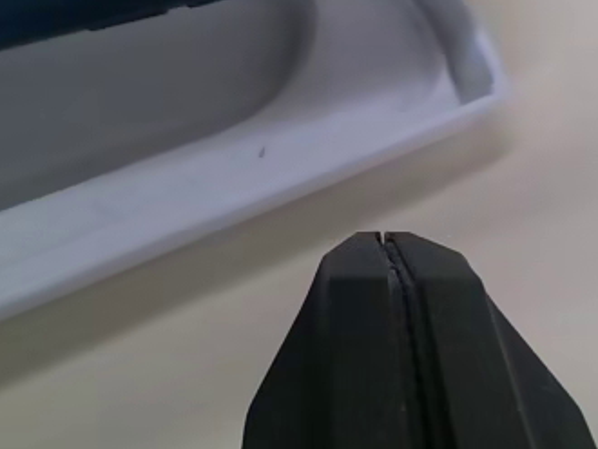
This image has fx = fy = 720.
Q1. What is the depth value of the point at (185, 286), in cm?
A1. The point at (185, 286) sits about 13.0 centimetres away.

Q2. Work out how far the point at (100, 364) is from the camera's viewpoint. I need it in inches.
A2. Around 4.8 inches.

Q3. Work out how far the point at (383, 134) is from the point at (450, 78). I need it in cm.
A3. It's about 2.4 centimetres.

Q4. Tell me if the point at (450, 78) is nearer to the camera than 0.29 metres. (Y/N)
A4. Y

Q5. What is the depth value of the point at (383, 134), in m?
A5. It's about 0.153 metres away.

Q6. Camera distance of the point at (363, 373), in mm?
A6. I'd estimate 65 millimetres.

